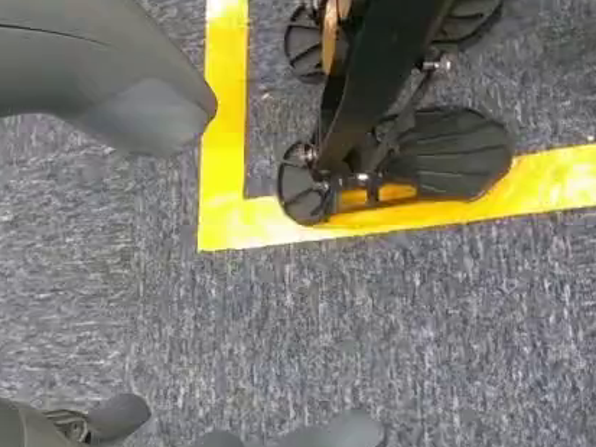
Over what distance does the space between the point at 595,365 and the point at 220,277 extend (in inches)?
15.49

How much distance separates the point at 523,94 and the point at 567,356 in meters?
0.267

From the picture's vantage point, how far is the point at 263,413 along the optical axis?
2.183ft

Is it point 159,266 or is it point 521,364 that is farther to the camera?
point 159,266

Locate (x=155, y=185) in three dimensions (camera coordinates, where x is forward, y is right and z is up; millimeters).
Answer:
(817, -190, 50)

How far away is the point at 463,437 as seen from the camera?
0.591 meters

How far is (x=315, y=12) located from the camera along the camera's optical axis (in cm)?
75.8

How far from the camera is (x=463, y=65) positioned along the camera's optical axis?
2.340ft

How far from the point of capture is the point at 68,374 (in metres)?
0.773

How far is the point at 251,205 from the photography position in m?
0.753

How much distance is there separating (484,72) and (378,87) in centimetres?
26.1

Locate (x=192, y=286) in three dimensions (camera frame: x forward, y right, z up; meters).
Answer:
(0.748, -0.129, -0.077)

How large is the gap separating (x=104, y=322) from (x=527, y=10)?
1.975 ft

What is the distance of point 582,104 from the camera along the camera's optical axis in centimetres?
65.4

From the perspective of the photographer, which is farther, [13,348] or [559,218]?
[13,348]

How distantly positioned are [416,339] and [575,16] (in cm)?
36.3

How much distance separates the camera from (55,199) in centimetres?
87.6

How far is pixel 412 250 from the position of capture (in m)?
0.667

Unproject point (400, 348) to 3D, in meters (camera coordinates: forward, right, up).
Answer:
(0.639, 0.101, -0.126)

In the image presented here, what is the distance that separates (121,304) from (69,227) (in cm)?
15.7

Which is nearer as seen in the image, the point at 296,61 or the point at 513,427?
the point at 513,427
